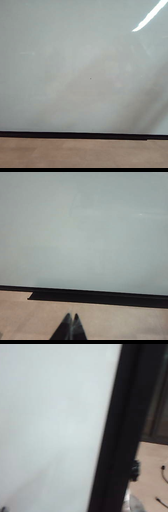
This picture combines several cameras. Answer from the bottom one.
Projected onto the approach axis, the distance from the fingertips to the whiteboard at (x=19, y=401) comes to 13.9 cm.
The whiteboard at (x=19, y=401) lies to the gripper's left.
